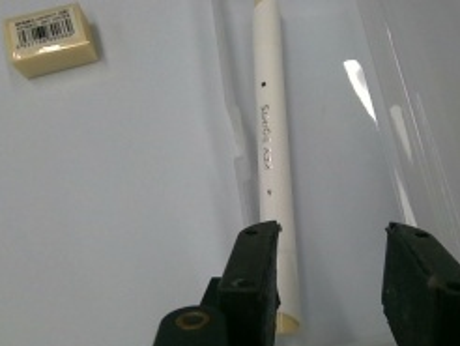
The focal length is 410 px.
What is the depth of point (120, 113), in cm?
17.7
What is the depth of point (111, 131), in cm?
17.4
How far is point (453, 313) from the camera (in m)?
0.07
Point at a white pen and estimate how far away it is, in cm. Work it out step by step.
Position in the image: (275, 202)
Opposite edges: (258, 167), (288, 165)
Size in pixels = sqrt((288 - 258)^2 + (167 - 165)^2) = 30 px
Physical size: about 1.2 cm
Depth = focal length * physical size / size in pixels = 410 * 1.2 / 30 = 16.4 cm
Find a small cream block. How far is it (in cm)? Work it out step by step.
Position in the image: (51, 45)
Opposite edges: (7, 51), (91, 30)
Size in pixels = sqrt((91 - 7)^2 + (51 - 30)^2) = 87 px
Physical size: about 3.4 cm
Depth = focal length * physical size / size in pixels = 410 * 3.4 / 87 = 16.0 cm
